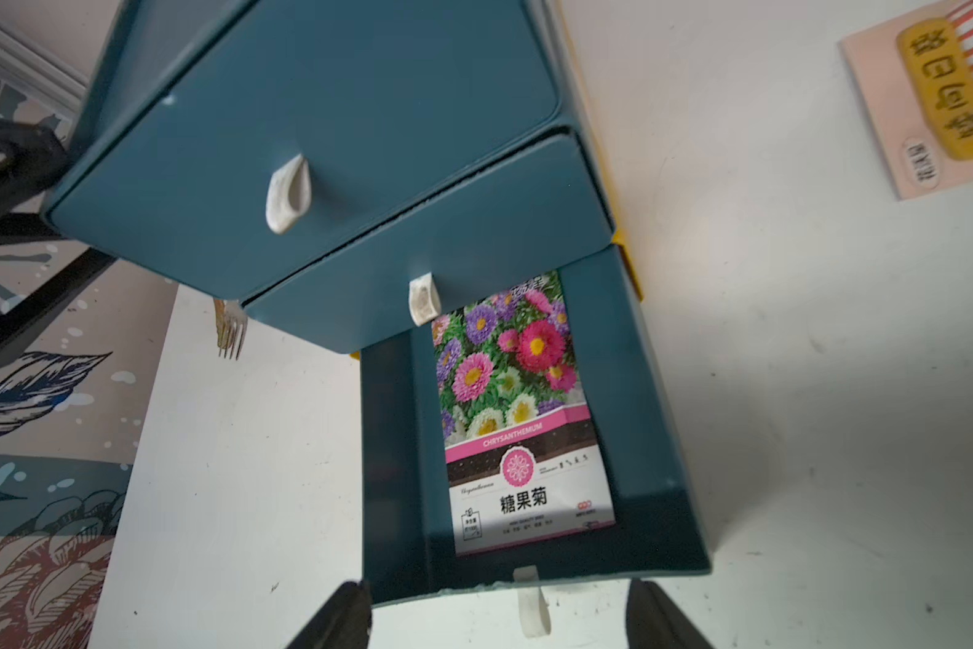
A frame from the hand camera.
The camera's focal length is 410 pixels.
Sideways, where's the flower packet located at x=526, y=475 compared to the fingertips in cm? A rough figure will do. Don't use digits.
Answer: right: two centimetres
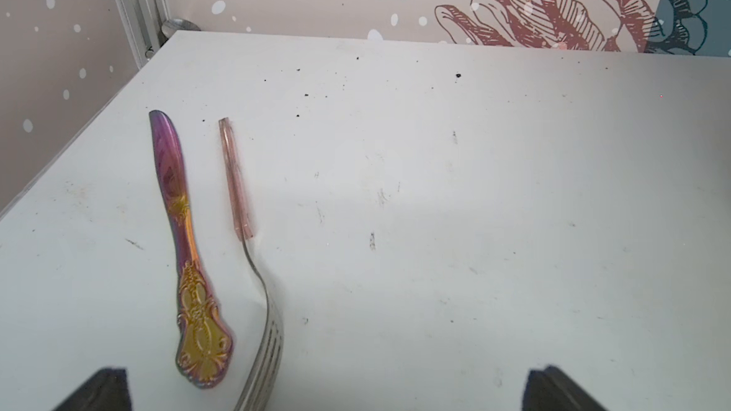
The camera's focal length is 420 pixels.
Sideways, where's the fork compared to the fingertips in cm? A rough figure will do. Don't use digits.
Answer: left: three centimetres
